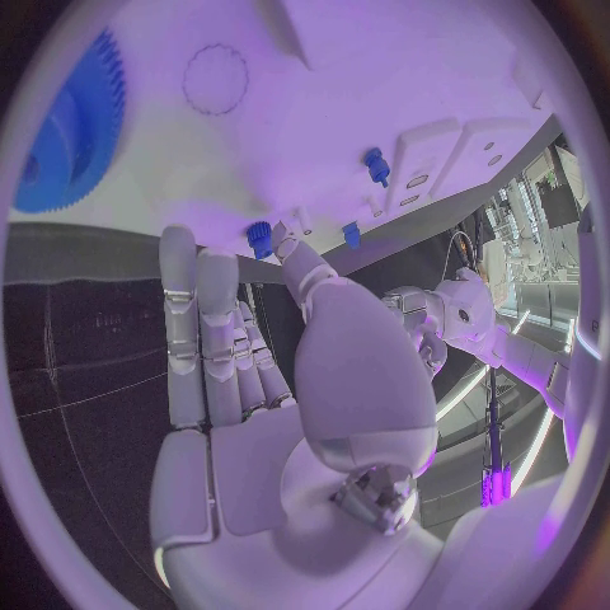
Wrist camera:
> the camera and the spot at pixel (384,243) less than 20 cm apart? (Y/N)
N
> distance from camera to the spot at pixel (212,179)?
7.8 cm
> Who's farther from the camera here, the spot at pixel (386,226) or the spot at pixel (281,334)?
the spot at pixel (281,334)
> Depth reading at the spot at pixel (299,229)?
17.1 cm
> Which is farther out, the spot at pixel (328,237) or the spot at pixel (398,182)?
the spot at pixel (328,237)
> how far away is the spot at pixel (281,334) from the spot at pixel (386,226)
83.7 cm
